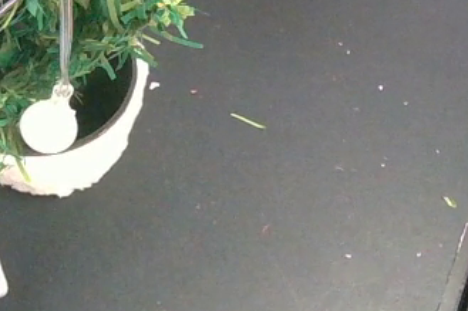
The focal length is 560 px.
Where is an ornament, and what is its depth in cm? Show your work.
Position in the image: (49, 125)
Edges: (18, 125), (75, 116)
Apparent span = sqrt((75 - 18)^2 + (125 - 116)^2) = 58 px
Real span ≈ 1.6 cm
Distance = focal length * real span / apparent span = 560 * 1.6 / 58 = 15.4 cm
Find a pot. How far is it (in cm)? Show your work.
Position in the image: (108, 108)
Edges: (29, 192), (147, 76)
Apparent span = sqrt((147 - 29)^2 + (192 - 76)^2) = 165 px
Real span ≈ 8.7 cm
Distance = focal length * real span / apparent span = 560 * 8.7 / 165 = 29.5 cm
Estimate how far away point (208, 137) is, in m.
0.352
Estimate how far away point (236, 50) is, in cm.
38.4
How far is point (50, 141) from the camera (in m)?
0.159
